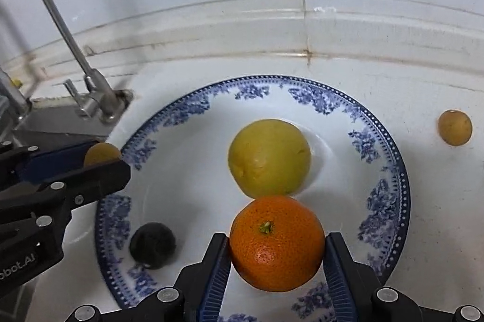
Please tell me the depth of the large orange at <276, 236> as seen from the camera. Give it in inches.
Around 4.0 inches.

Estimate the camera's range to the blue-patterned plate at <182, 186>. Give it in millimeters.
Around 200 millimeters.

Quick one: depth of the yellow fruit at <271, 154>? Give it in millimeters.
Around 157 millimeters.

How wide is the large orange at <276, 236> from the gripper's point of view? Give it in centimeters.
Around 3.6 centimeters.

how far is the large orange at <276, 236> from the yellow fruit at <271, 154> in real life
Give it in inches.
Around 2.5 inches.

